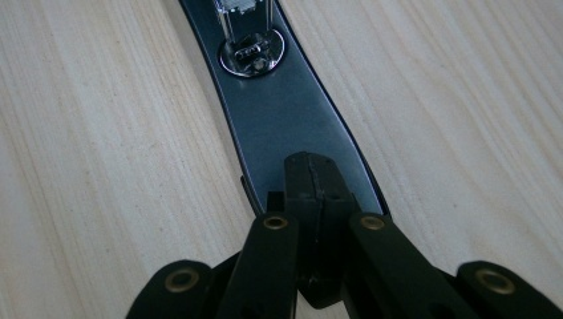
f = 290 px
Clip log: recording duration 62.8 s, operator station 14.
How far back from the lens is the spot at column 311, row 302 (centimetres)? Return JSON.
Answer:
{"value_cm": 9.0}
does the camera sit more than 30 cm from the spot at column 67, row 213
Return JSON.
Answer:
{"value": false}
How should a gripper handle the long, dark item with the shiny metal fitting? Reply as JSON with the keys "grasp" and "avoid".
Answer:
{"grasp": "close gently on the sides of the dark body", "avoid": "pressing on the shiny metal fitting"}
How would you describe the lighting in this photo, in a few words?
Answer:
Rather dim and soft
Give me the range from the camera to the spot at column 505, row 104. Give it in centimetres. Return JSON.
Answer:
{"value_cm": 13.6}
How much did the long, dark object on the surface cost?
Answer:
I can't tell its price from a photo.
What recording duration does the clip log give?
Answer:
The log gives a recording duration of 62.8 s.
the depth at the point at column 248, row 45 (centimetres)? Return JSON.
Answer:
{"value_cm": 11.7}
